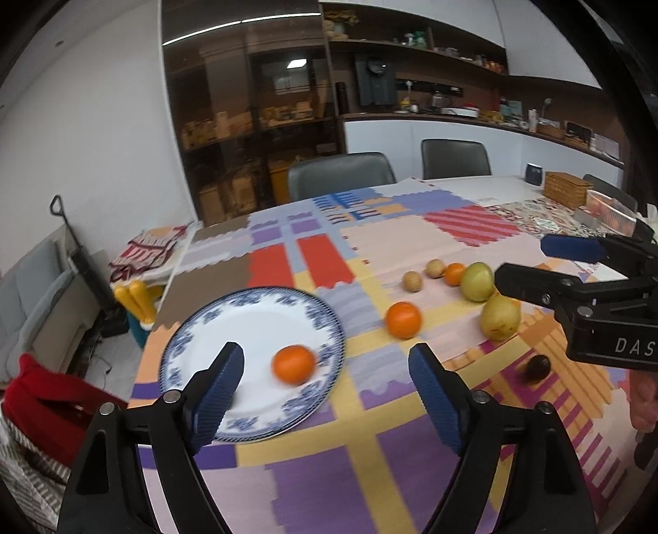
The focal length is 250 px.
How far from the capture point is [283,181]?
1.252 metres

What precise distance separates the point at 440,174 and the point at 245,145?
38.77 inches

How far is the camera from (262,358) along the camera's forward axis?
0.257 meters

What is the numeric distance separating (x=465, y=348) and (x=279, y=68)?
1.477 metres

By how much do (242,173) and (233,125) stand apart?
0.279 m

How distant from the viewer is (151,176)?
1234mm

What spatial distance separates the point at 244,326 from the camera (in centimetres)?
30.0

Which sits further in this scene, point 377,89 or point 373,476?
point 377,89

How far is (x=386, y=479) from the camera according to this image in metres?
0.144

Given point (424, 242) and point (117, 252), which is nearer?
point (424, 242)

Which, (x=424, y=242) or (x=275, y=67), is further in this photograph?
(x=275, y=67)

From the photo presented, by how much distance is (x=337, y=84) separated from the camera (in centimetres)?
114.9

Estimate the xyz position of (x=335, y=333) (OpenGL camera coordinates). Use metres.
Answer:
(0.010, -0.057, -0.264)

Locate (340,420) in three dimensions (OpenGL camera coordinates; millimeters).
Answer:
(12, -122, -195)

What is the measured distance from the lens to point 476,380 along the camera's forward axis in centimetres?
20.0

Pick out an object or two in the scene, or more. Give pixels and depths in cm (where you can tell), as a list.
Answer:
- blue-and-white plate (230, 324): 30.5 cm
- orange (293, 363): 21.2 cm
- dark fruit (536, 367)
- green fruit (476, 281): 26.5 cm
- yellow pear (500, 317): 21.2 cm
- woven box (569, 189)

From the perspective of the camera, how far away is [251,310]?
0.323m

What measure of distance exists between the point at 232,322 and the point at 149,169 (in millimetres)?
1547
